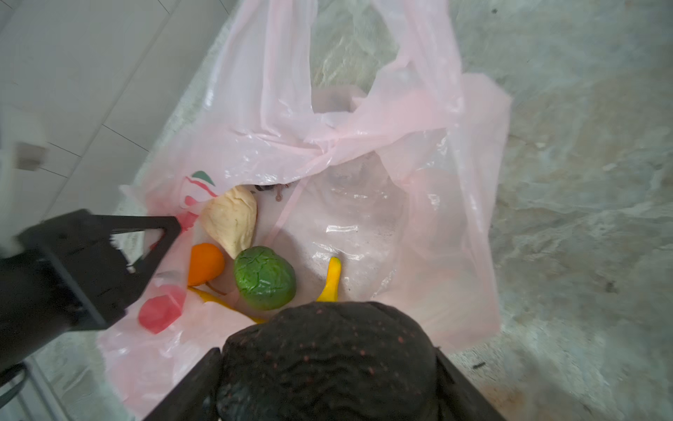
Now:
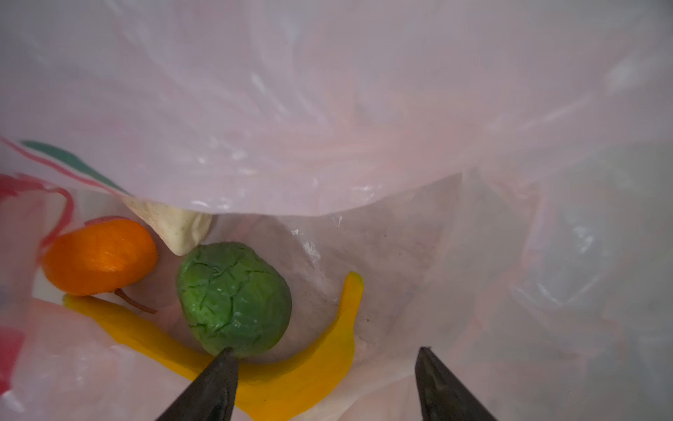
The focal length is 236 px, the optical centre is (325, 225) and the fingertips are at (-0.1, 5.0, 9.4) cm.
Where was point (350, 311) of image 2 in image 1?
[332, 281]
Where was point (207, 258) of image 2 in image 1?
[246, 254]
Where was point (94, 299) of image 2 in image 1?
[196, 289]
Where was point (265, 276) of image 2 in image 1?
[276, 261]
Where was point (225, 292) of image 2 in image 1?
[255, 270]
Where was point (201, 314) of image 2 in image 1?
[243, 283]
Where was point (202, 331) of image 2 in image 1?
[244, 292]
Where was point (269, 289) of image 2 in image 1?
[278, 268]
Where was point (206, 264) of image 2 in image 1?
[245, 257]
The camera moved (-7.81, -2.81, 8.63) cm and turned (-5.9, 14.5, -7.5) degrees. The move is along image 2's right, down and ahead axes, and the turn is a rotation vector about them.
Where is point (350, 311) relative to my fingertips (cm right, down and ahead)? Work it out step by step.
Match in image 1: (332, 281)
Lens distortion: small
Without the rotation = (332, 281) rotated by (5.9, -14.5, 7.5) degrees = (266, 253)
Shift in x = 266 - 350 = -84 px
Pixels from centre = 266 - 325 = -59 px
Depth = (focal length * move right - pixels from centre * move ahead) / shift = (236 * (-7.81) - (-59) * 8.63) / (-84) = (-1843.16 - (-509.17)) / (-84) = -1333.99 / (-84) = 15.9 cm
Right of the camera: about 1.7 cm
Down from the camera: about 5.4 cm
Offset = (right, down, depth) - fingertips = (1.7, 5.4, 15.9) - (-0.1, 5.0, 9.4) = (1.8, 0.4, 6.5) cm
If I closed now, would that point be between the fingertips? no
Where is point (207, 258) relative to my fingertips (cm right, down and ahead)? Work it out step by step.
Match in image 1: (246, 254)
Lens distortion: small
Without the rotation = (246, 254) rotated by (5.9, -14.5, 7.5) degrees = (170, 216)
Shift in y = 216 - 258 = -42 px
Pixels from centre = 216 - 225 = -9 px
Depth = (focal length * move down - pixels from centre * move ahead) / shift = (236 * (-2.81) - (-9) * 8.63) / (-42) = (-663.16 - (-77.67)) / (-42) = -585.49 / (-42) = 13.9 cm
Right of the camera: about -6.9 cm
Down from the camera: about 1.8 cm
Offset = (right, down, depth) - fingertips = (-6.9, 1.8, 13.9) - (-0.1, 5.0, 9.4) = (-6.8, -3.2, 4.5) cm
If I closed now, would that point be between the fingertips? no
